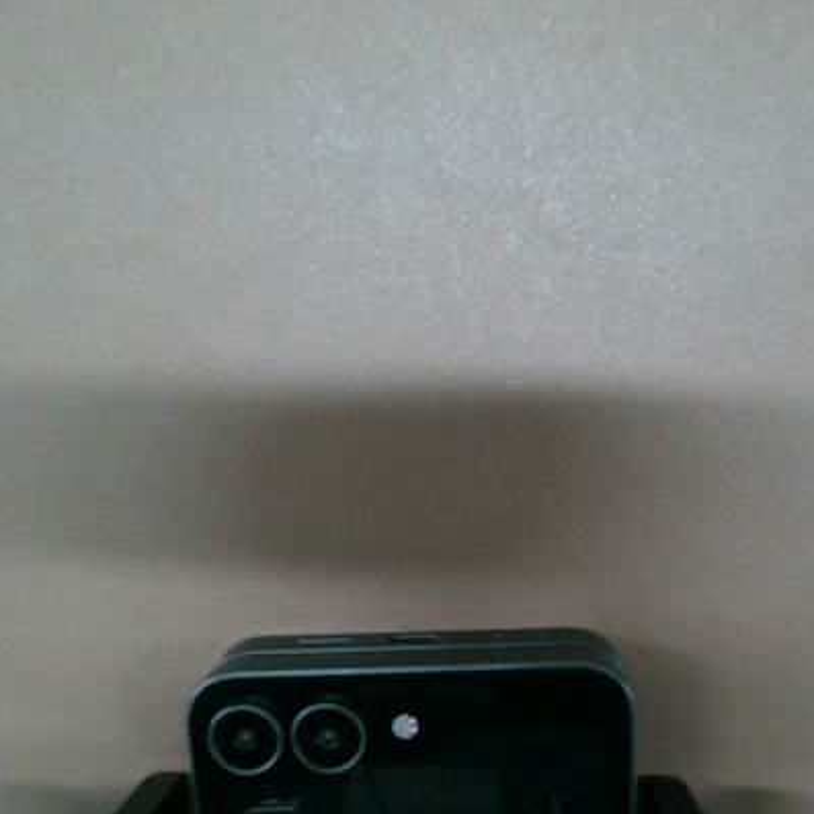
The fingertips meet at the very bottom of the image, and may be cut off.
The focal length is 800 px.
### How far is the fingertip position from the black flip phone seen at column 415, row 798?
Measured from the fingertips, the black flip phone seen at column 415, row 798 is 3.7 cm away.

